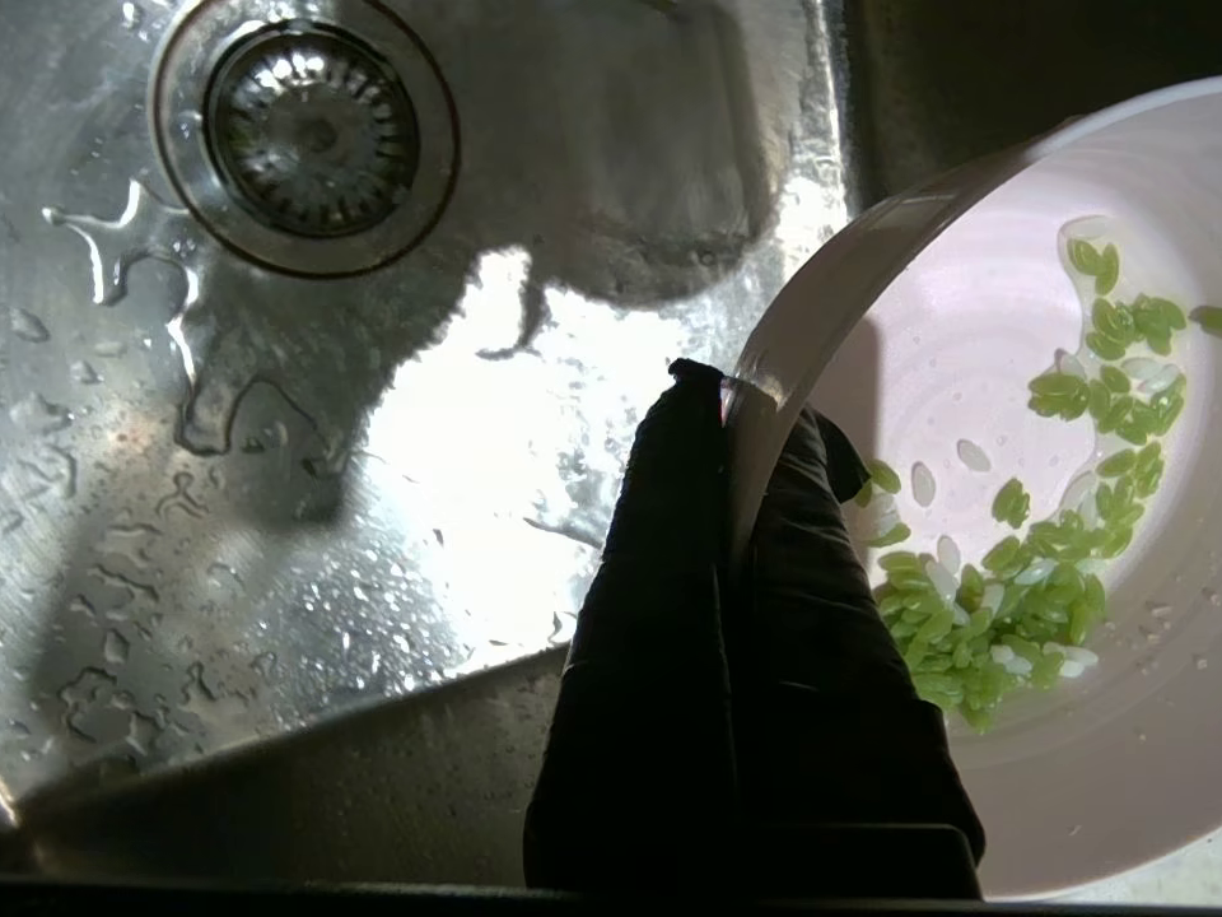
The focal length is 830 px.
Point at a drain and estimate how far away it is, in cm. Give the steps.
Position in the image: (299, 99)
Endpoints: (158, 137), (455, 137)
Size in pixels = 455 - 158 = 297 px
Physical size ≈ 11.2 cm
Depth = focal length · physical size / size in pixels = 830 · 11.2 / 297 = 31.3 cm
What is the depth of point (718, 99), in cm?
37.1
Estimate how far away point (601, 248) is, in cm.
37.8
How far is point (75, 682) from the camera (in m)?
0.377
